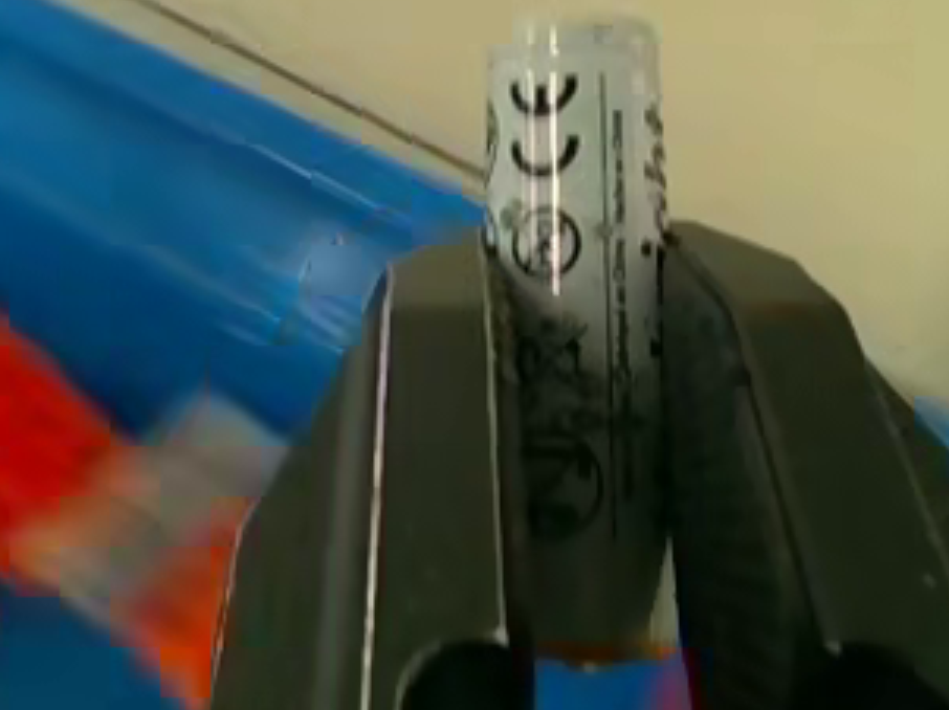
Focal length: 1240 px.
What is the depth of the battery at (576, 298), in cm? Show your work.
Actual size: about 4.5 cm
Edge pixels: (576, 20), (576, 658)
Size in pixels = 658 - 20 = 638 px
Distance = focal length * actual size / size in pixels = 1240 * 4.5 / 638 = 8.7 cm
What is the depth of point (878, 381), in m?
0.07
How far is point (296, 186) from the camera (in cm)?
22.7
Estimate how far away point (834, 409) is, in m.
0.07
